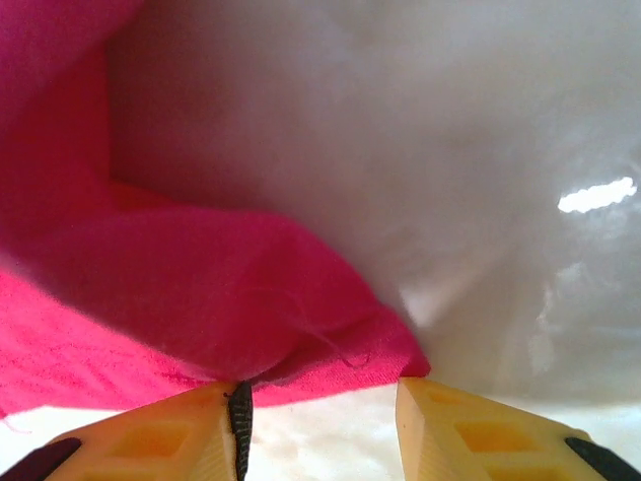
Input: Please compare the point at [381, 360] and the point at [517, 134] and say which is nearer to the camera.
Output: the point at [517, 134]
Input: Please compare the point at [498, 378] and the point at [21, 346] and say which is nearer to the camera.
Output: the point at [498, 378]
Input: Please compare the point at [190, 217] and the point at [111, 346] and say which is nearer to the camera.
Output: the point at [190, 217]
